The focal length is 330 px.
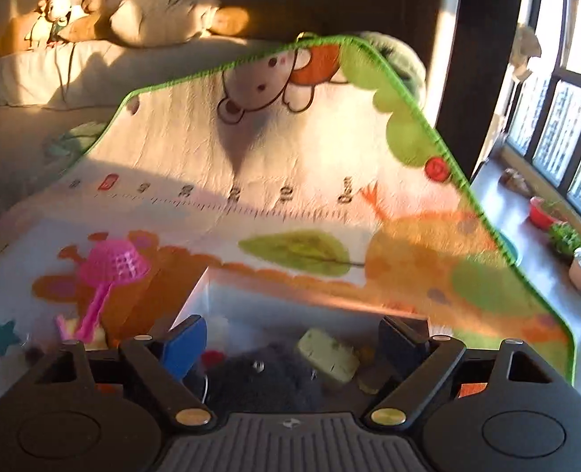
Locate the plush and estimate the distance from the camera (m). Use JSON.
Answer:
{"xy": [268, 379], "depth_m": 0.194}

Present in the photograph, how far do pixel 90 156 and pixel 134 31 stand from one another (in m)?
0.569

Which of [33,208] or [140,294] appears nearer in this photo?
[140,294]

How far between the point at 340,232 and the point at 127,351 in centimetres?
45.6

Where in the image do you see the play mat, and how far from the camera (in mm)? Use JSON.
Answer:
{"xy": [295, 191], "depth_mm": 557}

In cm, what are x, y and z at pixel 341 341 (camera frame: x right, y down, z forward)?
(4.5, 9.3, 27.9)

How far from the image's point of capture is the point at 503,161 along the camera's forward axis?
9.064 feet

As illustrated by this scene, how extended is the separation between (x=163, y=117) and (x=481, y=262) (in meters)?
0.676

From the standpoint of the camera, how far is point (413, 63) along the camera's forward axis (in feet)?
1.979

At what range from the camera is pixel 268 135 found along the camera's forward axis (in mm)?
542

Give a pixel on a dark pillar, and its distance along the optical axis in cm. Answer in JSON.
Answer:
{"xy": [491, 53], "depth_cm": 77.9}

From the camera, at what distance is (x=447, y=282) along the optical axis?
1.421 ft

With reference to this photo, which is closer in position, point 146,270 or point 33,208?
point 146,270

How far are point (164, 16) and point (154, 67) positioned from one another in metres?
0.194

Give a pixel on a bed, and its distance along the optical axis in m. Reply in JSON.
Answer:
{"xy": [42, 75], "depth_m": 1.082}

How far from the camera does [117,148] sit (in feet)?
2.239

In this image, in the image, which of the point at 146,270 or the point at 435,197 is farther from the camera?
the point at 435,197

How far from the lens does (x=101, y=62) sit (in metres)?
1.026

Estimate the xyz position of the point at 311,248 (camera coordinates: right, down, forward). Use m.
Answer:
(0.031, 0.019, 0.494)

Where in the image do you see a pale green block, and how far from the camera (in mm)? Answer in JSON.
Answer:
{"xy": [327, 355], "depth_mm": 266}

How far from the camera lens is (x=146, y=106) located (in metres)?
0.669

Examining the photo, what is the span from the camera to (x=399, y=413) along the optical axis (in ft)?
0.179
